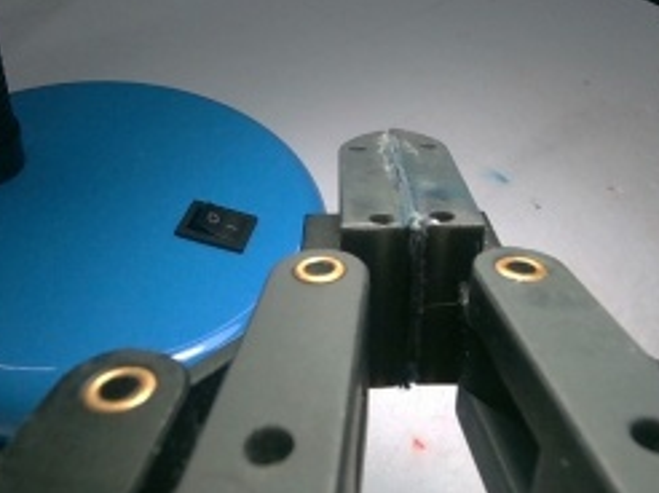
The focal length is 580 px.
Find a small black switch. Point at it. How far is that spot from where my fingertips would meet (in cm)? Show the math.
Where the fingertips would meet: pixel (382, 194), depth ~ 10.8 cm
Small black switch: pixel (215, 226), depth ~ 17.8 cm
Ahead = object depth - fingertip depth = 17.8 - 10.8 = 7.0 cm
Right of the fingertips ~ -4.8 cm
Down from the fingertips ~ 0.7 cm
Straight-line distance = sqrt(ahead**2 + right**2 + down**2) = sqrt(7.0**2 + (-4.8)**2 + 0.7**2) = 8.5 cm
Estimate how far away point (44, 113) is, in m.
0.20
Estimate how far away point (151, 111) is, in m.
0.21
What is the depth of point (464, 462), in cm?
16.9
